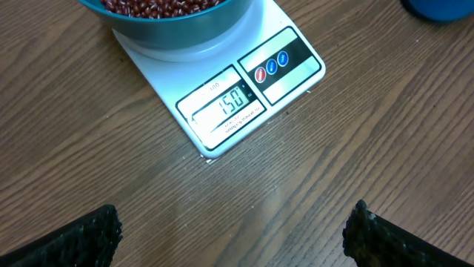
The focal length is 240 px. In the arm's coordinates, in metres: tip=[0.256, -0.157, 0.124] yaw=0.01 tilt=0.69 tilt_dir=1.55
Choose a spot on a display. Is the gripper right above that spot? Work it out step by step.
Display: pixel (226, 104)
Going straight down, the gripper lands at: (232, 204)
Offset right in the image ≈ -0.007 m
Offset up in the image ≈ 0.090 m
Image right, in the arm's axes = (cos(yaw), sin(yaw)) = (cos(0.01), sin(0.01)) = (1.000, 0.010)
Image up, in the arm's axes = (-sin(yaw), cos(yaw)) = (-0.010, 1.000)
Move = offset right · image right + offset up · image up = -0.007 · (1.000, 0.010) + 0.090 · (-0.010, 1.000) = (-0.008, 0.090) m
New position = tip + move = (0.256, -0.157) + (-0.008, 0.090) = (0.248, -0.067) m
Distance to move = √((-0.008)² + 0.090²) = 0.090 m
Lined up (within 0.02 m)? 0.090 ≥ 0.02, so no
